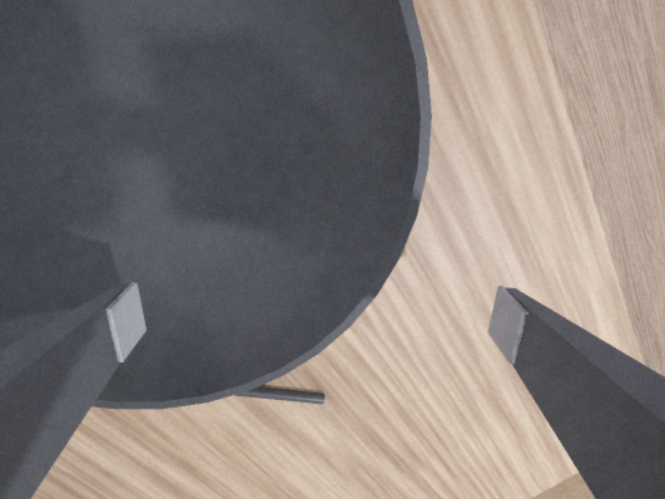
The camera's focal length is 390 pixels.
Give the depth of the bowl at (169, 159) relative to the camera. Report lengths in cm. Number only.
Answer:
12.2
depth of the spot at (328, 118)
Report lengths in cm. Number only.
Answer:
11.9
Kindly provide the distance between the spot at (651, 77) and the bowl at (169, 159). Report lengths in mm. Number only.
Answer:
1009
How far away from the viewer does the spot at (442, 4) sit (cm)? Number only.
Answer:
12.4
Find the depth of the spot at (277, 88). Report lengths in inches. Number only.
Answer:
4.7
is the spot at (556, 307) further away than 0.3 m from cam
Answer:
no
